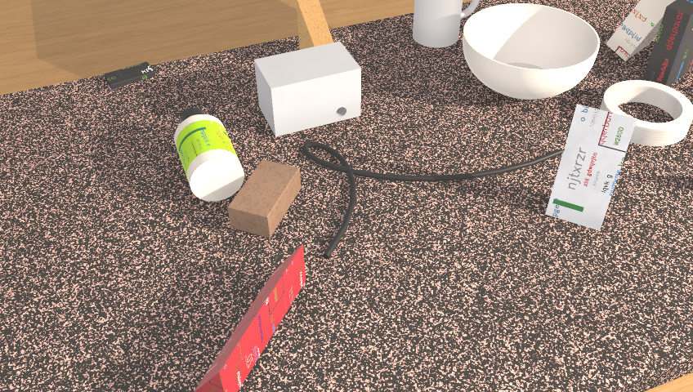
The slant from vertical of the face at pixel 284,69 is 90°.
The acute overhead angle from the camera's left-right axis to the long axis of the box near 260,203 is 70°.
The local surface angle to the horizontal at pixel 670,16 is 90°.
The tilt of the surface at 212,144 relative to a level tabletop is 9°.
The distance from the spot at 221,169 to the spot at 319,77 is 0.164 m.
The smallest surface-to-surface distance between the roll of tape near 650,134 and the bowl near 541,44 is 0.031 m.
